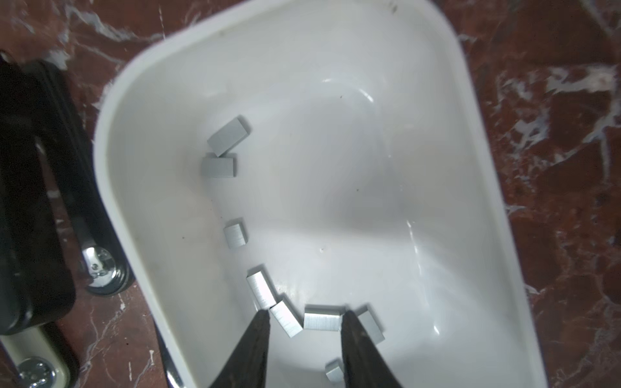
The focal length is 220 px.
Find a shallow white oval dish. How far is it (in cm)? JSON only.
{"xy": [363, 191], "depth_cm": 15.9}
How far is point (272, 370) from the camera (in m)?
0.17
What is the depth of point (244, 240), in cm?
15.8
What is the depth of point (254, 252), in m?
0.16
